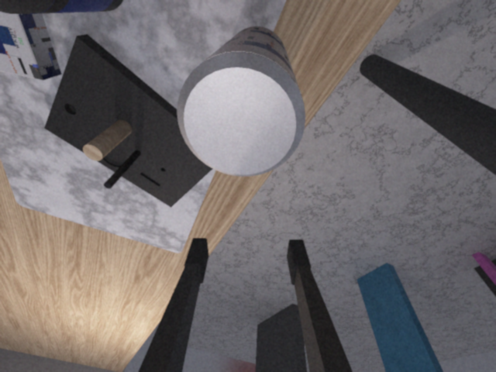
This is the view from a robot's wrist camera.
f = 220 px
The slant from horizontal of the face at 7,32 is 0 degrees.
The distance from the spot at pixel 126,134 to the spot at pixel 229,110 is 178 millimetres.
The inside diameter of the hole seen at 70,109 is 11 millimetres.
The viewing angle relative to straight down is 39 degrees.
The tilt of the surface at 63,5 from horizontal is 90 degrees.
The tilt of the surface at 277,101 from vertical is 90 degrees.
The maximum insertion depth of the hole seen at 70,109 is 6 millimetres.
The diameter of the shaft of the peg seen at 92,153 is 16 millimetres.
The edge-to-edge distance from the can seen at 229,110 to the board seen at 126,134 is 59 millimetres.
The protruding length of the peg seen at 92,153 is 51 millimetres.
